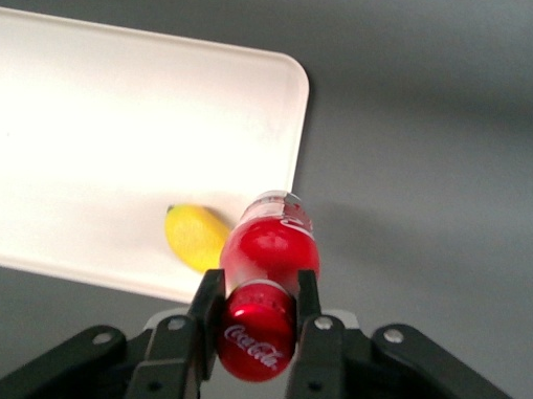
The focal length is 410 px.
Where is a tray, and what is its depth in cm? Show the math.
Position in the image: (81, 127)
Edge pixels: (92, 283), (133, 30)
Apparent size = √((133 - 92)² + (283 - 30)²) = 256 px
True size ≈ 26.4 cm
Distance from the camera = focal length × true size / apparent size = 410 × 26.4 / 256 = 42.3 cm
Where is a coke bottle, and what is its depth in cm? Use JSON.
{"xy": [269, 246], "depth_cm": 16.9}
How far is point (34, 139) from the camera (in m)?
0.412
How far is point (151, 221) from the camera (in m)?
0.411
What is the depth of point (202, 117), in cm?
40.6
